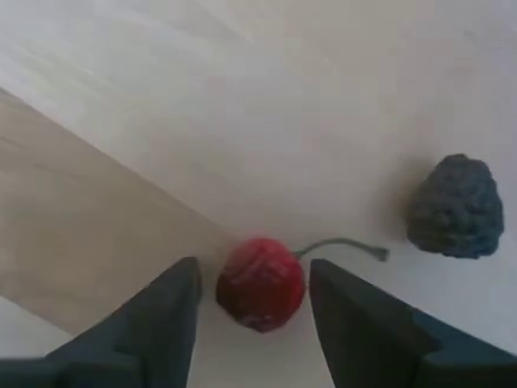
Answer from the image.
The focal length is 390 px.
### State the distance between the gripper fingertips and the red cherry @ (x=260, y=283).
Roughly 1.1 centimeters

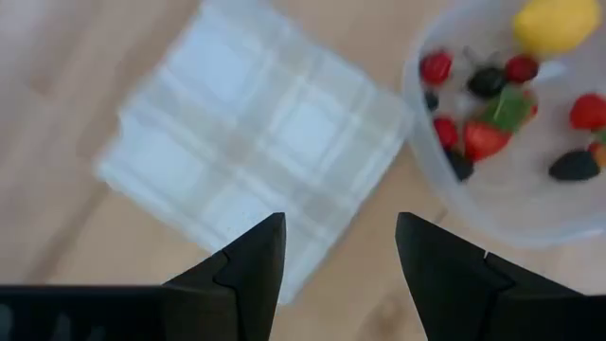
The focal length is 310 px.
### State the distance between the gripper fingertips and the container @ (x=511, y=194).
Roughly 20.5 centimeters

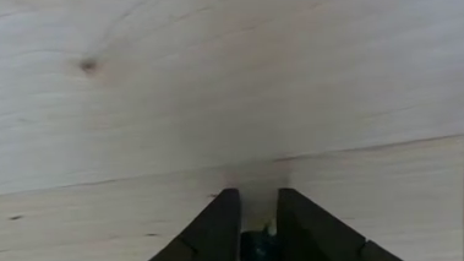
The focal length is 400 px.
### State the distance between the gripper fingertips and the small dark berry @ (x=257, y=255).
Roughly 1.3 centimeters

